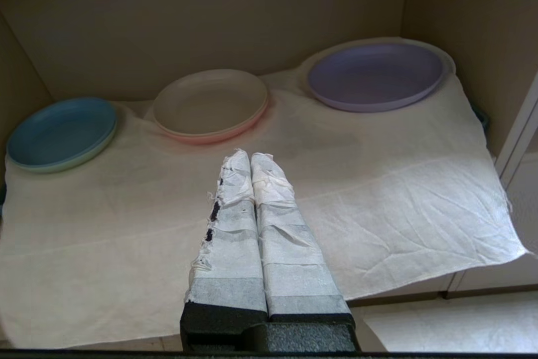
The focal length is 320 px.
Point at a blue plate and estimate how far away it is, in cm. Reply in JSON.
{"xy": [64, 135], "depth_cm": 61.6}
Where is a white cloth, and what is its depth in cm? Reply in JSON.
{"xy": [402, 202], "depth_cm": 44.8}
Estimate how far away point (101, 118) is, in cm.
62.0
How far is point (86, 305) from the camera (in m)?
0.472
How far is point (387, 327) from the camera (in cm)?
69.7
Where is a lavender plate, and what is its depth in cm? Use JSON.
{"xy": [373, 78], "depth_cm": 53.3}
